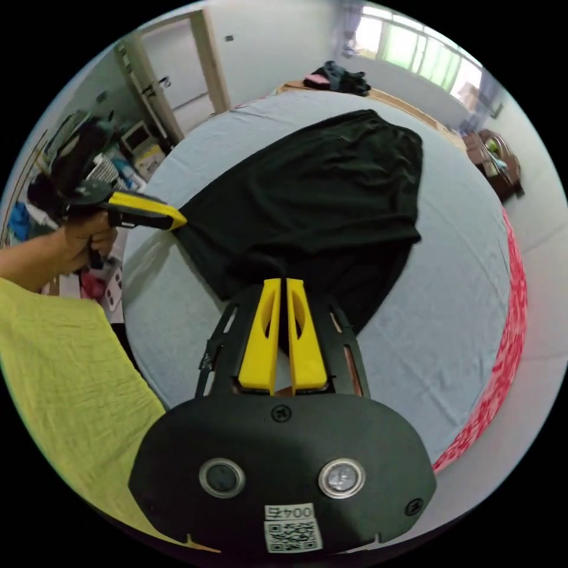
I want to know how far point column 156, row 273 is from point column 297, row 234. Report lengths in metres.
0.288 m
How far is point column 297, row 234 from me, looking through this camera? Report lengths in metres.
0.262 m
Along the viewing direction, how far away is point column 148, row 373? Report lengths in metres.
0.232 m
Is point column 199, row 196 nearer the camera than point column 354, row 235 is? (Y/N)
N
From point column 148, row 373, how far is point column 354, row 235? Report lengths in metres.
0.466 m
